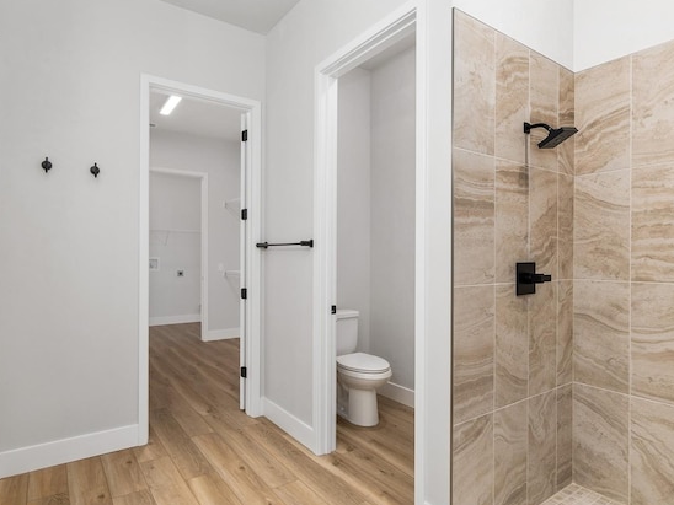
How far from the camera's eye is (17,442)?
2.10 m

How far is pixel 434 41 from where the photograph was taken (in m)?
1.68

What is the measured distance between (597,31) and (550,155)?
659mm

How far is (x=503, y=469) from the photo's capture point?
178 cm

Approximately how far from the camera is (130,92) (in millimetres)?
2449

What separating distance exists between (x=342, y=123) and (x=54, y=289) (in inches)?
91.4

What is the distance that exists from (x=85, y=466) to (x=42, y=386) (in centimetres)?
48

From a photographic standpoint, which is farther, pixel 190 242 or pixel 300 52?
pixel 190 242

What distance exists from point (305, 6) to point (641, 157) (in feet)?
6.55

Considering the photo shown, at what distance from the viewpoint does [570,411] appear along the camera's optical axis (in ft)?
6.93

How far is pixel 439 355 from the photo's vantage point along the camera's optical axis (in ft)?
5.43

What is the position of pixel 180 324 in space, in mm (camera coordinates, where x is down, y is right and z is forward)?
(1114, -2413, 6384)

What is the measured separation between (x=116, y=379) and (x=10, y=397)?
490mm

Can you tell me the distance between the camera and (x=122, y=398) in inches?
95.1

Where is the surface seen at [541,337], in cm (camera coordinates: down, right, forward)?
(39, 94, 196)

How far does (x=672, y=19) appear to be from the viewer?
1808 millimetres

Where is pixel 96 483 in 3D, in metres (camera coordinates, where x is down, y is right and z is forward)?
(1.14, -1.18, 2.03)

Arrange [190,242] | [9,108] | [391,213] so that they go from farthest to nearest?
[190,242]
[391,213]
[9,108]

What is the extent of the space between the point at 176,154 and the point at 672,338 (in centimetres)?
524

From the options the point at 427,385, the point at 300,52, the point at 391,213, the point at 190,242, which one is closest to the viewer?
the point at 427,385

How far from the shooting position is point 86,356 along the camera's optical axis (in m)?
2.30

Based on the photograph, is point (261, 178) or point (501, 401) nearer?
point (501, 401)

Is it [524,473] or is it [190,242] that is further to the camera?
[190,242]
